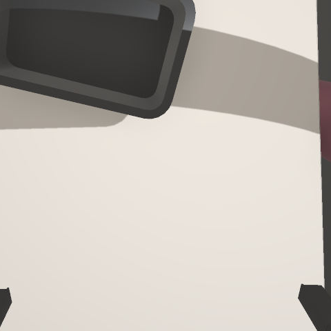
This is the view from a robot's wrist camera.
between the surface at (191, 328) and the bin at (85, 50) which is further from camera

the surface at (191, 328)

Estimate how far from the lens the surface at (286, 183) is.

around 36 centimetres

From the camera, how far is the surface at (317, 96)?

around 33 centimetres

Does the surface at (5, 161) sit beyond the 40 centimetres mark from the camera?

no

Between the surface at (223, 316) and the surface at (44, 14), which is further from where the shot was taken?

the surface at (223, 316)

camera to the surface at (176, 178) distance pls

around 34 centimetres

